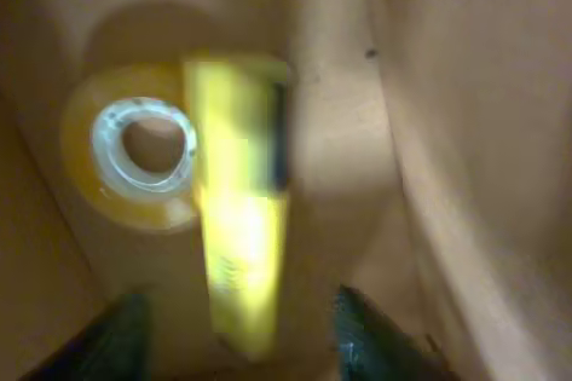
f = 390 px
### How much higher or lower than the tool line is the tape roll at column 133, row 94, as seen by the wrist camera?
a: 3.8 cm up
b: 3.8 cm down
a: 3.8 cm up

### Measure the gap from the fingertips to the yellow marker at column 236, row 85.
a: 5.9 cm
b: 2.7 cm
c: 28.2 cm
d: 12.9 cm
a: 5.9 cm

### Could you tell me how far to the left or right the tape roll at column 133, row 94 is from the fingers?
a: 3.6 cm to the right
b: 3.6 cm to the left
b: 3.6 cm to the left

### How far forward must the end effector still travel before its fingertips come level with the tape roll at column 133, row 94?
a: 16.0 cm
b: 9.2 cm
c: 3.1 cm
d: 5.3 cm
d: 5.3 cm

